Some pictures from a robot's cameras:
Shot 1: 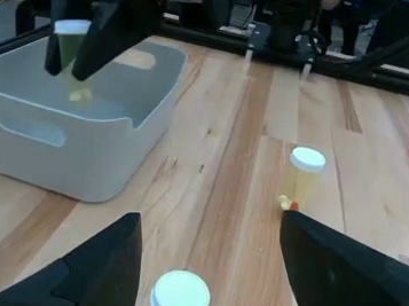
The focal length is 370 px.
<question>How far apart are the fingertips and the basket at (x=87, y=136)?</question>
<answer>17.7 centimetres</answer>
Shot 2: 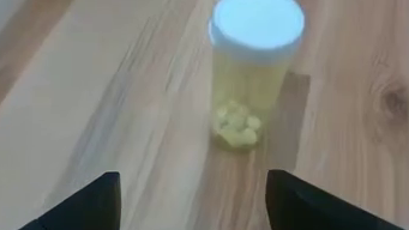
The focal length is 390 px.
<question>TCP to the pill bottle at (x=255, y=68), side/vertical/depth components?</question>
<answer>right 1.9 centimetres, up 2.9 centimetres and forward 2.6 centimetres</answer>
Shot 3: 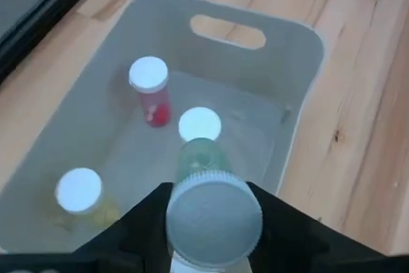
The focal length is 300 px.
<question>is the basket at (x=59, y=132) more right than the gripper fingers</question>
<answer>no</answer>
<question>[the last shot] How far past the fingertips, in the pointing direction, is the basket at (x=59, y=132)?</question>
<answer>8.2 centimetres</answer>
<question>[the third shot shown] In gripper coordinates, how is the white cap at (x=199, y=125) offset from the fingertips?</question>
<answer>left 0.0 centimetres, up 0.2 centimetres and forward 8.4 centimetres</answer>
